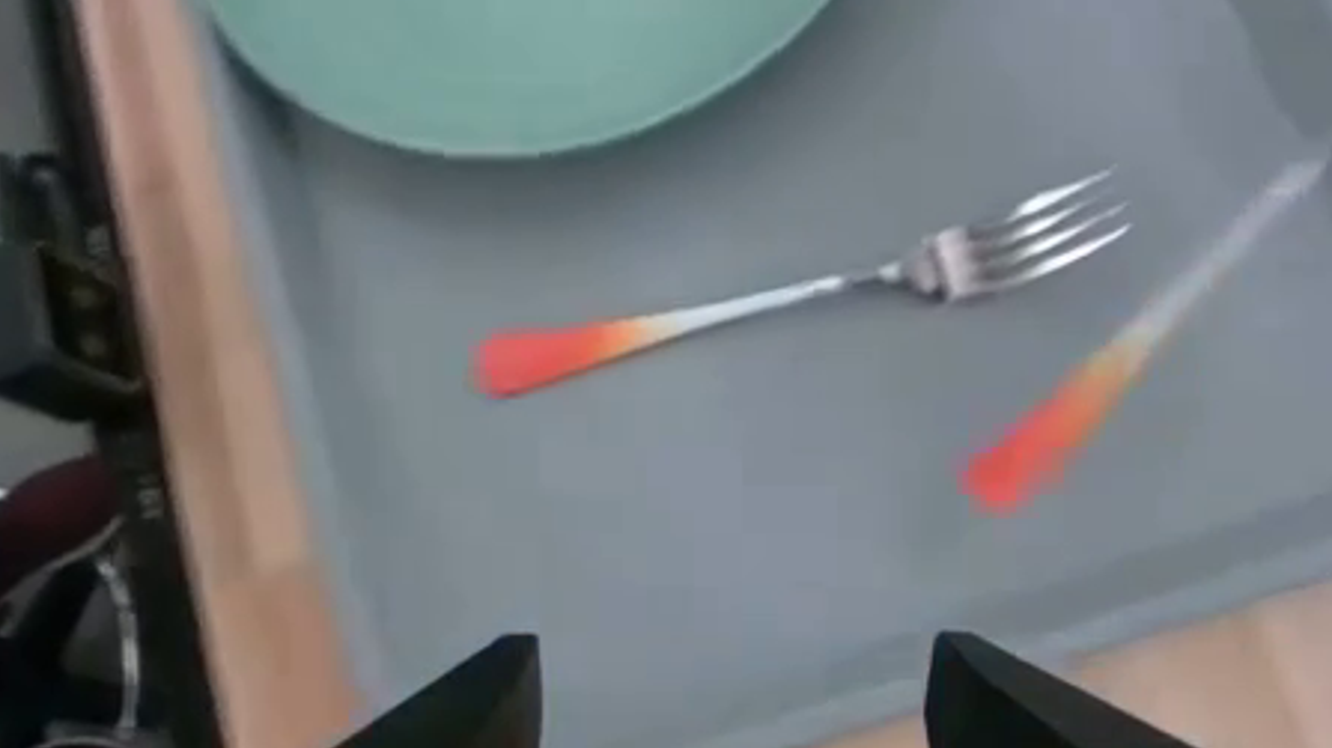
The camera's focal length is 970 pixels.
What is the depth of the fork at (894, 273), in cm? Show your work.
Real span ~ 21.4 cm
Edges: (481, 384), (1123, 213)
Apparent span = sqrt((1123 - 481)**2 + (384 - 213)**2) = 664 px
Distance from the camera = focal length * real span / apparent span = 970 * 21.4 / 664 = 31.3 cm
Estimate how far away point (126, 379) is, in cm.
32.1
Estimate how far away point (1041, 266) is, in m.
0.306
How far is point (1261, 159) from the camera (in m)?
0.303
